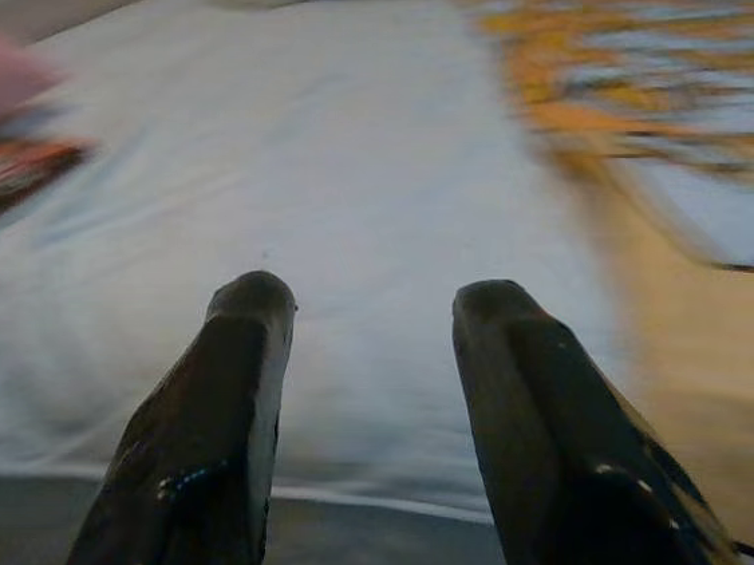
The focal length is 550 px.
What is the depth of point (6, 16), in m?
0.872
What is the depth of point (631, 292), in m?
0.372
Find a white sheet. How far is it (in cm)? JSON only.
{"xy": [300, 166], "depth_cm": 52.8}
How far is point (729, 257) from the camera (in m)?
0.381
